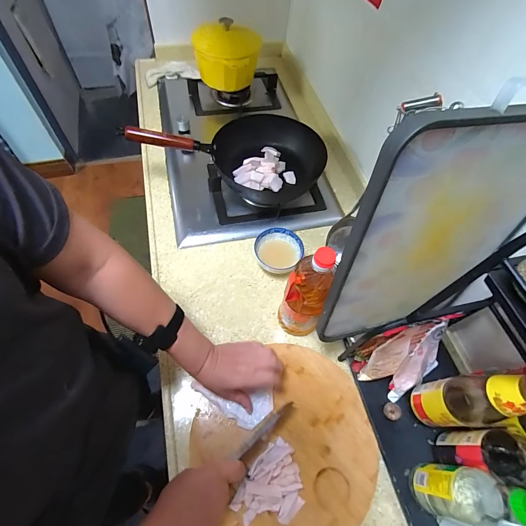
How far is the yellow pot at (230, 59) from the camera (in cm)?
90.8
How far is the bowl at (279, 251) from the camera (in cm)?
70.5
